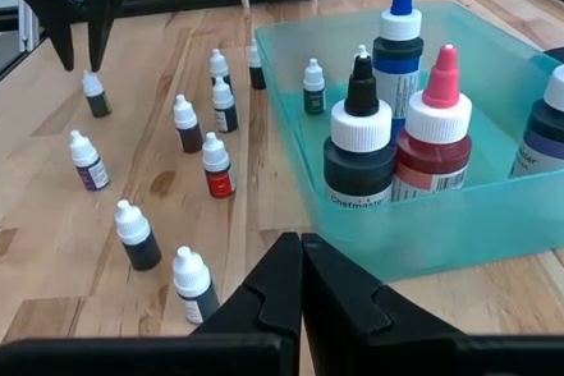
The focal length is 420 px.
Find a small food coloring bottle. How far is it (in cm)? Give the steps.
Pixel: (434, 143)
Endpoints: (405, 121), (469, 125)
Span in the image = sqrt((469 - 405)^2 + (125 - 121)^2) = 64 px
Real span: about 2.8 cm
Distance = focal length * real span / span in the image = 420 * 2.8 / 64 = 18.4 cm
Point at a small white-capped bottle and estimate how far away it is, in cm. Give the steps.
Pixel: (193, 276)
Endpoints: (177, 289), (211, 278)
Span in the image = sqrt((211 - 177)^2 + (289 - 278)^2) = 36 px
Real span: about 1.7 cm
Distance = focal length * real span / span in the image = 420 * 1.7 / 36 = 19.8 cm
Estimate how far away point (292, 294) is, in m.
0.07
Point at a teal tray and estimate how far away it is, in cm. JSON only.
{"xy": [503, 219], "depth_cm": 20.5}
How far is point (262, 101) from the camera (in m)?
0.40
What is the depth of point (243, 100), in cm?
40.9
